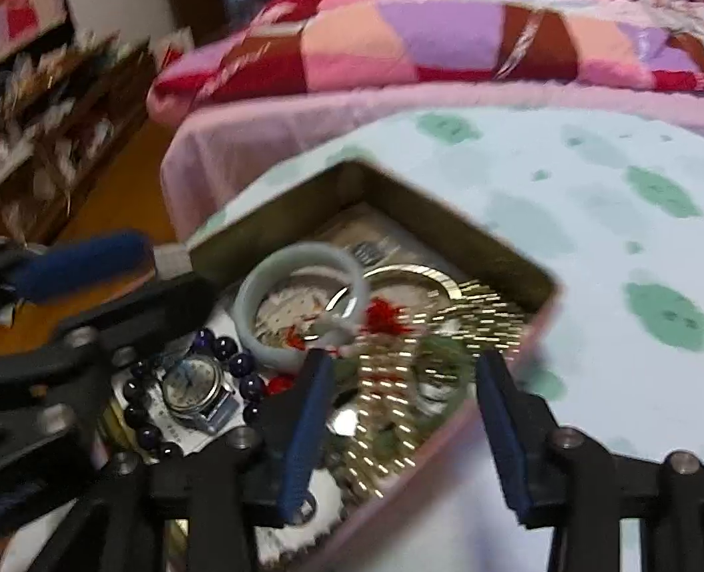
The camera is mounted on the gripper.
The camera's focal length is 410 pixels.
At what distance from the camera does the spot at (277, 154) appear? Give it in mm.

around 772 mm

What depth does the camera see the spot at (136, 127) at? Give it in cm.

around 183.4 cm

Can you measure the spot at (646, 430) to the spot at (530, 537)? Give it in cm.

around 7.9 cm

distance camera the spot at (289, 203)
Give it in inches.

around 9.0 in

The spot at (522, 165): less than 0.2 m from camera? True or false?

false

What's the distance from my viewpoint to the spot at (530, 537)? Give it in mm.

around 138 mm

